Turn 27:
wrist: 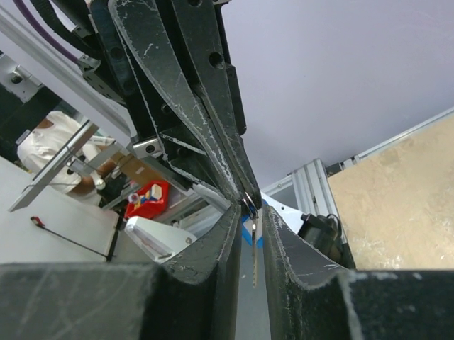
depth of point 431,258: 0.49 m.
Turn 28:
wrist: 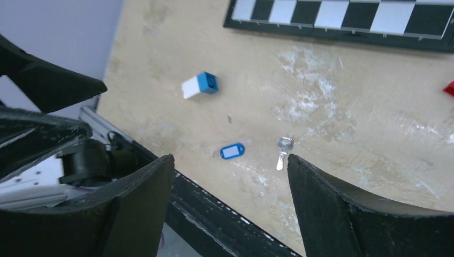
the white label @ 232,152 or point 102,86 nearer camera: Point 102,86.
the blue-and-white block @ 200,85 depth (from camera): 0.41 m.
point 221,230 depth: 0.41 m.
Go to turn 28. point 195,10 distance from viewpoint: 0.47 m.
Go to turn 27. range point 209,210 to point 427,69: 0.70 m.
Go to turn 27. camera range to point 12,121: 0.97 m.
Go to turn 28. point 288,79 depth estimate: 0.36 m.
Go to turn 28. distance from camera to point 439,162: 0.26 m.
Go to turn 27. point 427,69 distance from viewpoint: 0.63 m.
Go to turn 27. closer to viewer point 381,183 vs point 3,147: Point 381,183.
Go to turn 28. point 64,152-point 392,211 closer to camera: Point 392,211.
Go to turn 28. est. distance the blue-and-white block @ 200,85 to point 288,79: 0.15 m.
